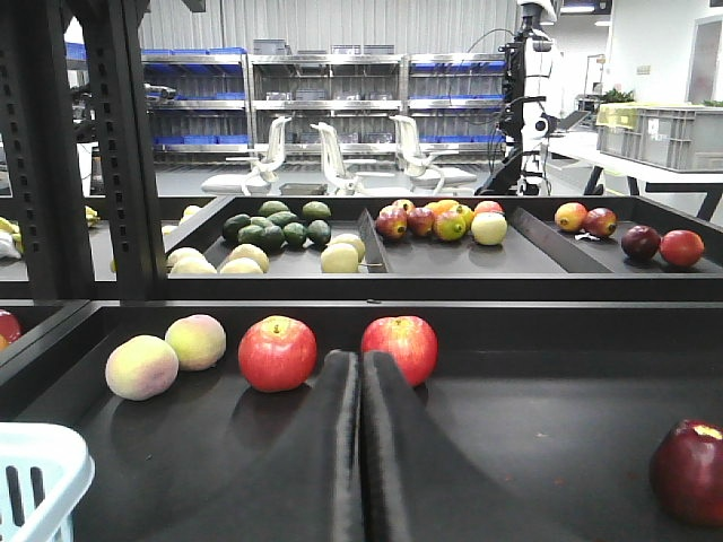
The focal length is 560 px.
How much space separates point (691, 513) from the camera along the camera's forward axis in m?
0.47

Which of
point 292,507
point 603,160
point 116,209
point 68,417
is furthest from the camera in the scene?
point 603,160

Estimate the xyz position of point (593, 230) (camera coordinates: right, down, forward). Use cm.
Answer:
(58.2, -5.5, 138.7)

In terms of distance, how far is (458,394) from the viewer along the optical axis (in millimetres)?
703

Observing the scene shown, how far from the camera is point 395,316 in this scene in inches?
31.57

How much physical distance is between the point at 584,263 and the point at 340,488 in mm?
1112

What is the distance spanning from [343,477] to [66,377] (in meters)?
0.73

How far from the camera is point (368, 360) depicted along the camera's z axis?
115 millimetres

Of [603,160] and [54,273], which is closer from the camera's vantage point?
[54,273]

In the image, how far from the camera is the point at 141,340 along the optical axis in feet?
2.26

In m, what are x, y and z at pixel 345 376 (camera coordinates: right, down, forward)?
(-0.002, 0.023, 0.103)

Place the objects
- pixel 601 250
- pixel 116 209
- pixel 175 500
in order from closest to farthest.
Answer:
1. pixel 175 500
2. pixel 116 209
3. pixel 601 250

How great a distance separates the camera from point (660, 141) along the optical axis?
209.9 cm

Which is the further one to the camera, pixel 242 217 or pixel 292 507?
pixel 242 217

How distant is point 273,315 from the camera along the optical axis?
2.646 feet

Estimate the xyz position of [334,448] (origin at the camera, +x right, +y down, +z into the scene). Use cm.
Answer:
(-0.3, 2.8, 8.0)

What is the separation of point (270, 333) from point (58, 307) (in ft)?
1.16

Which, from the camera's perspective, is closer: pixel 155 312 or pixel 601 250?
pixel 155 312

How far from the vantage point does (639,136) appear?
2.24 m

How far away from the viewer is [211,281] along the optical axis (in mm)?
910

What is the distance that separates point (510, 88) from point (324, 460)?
8.107ft

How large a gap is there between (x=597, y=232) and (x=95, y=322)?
1.13 meters

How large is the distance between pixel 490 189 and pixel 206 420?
2055 millimetres
